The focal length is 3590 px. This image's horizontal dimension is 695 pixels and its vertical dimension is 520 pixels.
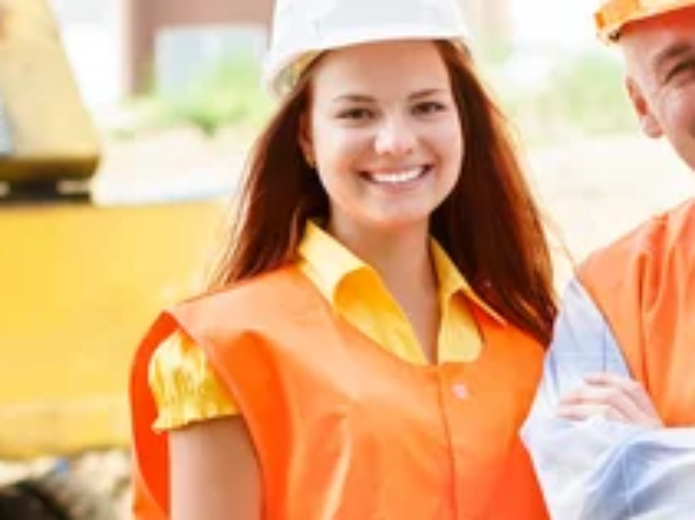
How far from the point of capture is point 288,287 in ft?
14.0

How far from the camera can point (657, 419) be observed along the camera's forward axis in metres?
4.08

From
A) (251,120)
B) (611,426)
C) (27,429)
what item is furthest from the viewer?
(251,120)

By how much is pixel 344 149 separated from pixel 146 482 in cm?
46

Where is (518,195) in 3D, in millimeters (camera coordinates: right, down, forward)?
(214, -80, 4499)

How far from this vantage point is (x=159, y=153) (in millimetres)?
38227

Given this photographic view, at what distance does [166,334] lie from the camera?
4170 millimetres

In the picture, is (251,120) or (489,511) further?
(251,120)

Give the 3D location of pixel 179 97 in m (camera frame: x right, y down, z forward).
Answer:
(-1.97, -1.92, 42.26)

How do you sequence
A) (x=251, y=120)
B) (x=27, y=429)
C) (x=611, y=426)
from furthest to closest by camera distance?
(x=251, y=120) → (x=27, y=429) → (x=611, y=426)

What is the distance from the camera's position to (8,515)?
13.1 meters

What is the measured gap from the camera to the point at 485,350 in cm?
433

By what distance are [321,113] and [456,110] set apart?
6.8 inches

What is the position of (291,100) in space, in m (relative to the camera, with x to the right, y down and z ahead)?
(-0.07, -0.19, 4.38)

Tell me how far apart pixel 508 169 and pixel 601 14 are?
37 centimetres

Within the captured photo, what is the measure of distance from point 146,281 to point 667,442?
8.72 metres

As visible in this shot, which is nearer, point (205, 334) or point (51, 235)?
point (205, 334)

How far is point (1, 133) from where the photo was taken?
41.9 feet

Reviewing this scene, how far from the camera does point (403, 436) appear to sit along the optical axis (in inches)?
164

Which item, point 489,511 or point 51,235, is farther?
point 51,235

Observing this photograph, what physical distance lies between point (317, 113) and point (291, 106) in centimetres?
8

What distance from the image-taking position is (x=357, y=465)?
4.14 meters

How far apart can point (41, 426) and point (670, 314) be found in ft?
27.5
